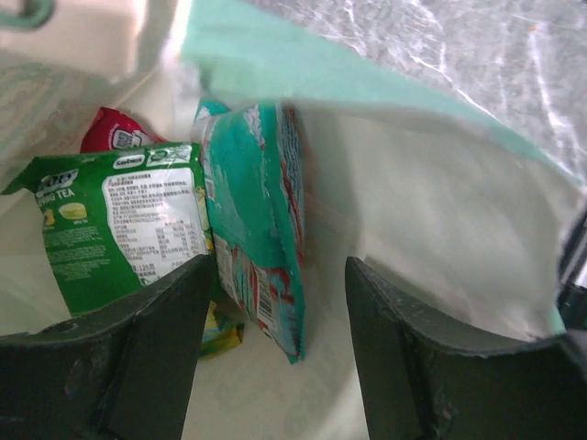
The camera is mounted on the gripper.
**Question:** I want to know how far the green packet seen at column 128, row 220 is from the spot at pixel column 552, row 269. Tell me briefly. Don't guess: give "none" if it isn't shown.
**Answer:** Just about 27.7 centimeters.

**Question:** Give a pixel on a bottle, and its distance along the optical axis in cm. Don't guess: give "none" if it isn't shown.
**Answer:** none

